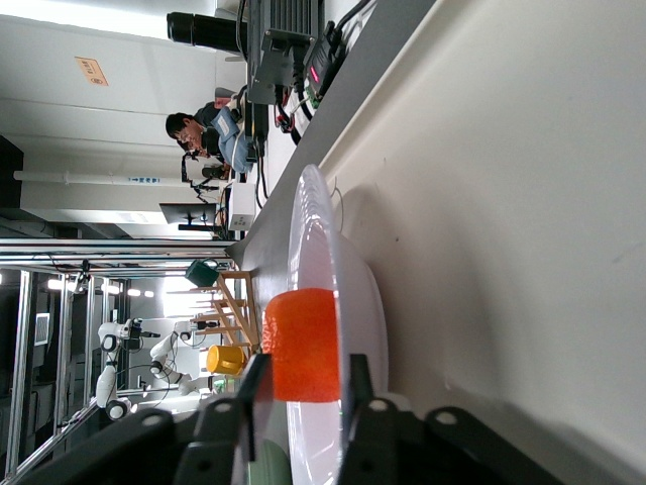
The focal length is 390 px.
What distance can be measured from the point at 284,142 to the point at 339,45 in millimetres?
323

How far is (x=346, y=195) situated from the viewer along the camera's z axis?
0.288m

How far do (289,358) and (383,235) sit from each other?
8.4 centimetres

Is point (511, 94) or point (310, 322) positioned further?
point (310, 322)

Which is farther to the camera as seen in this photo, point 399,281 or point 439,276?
point 399,281

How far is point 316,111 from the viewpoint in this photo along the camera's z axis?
1.311 ft

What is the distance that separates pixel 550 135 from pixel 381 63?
0.509 ft

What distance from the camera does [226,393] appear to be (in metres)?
0.144

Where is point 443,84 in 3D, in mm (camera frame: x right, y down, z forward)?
(50, -69, 167)

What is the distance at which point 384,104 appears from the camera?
222 mm

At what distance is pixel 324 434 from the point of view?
26.5 cm

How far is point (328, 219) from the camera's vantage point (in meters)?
0.192

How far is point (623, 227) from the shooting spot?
9.0 centimetres

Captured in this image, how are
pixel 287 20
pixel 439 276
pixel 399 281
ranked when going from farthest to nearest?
1. pixel 287 20
2. pixel 399 281
3. pixel 439 276

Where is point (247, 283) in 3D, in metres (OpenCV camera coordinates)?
(-0.214, 0.107, 1.067)

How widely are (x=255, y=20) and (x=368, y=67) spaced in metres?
0.307

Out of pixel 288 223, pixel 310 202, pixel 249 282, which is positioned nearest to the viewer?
pixel 310 202

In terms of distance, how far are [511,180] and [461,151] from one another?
3.1 centimetres

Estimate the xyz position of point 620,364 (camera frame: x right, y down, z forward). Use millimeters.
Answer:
(68, 28, 90)

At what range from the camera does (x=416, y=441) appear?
0.108 metres

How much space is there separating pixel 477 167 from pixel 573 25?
1.99 inches

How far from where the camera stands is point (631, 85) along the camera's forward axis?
91mm

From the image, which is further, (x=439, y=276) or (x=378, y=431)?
(x=439, y=276)
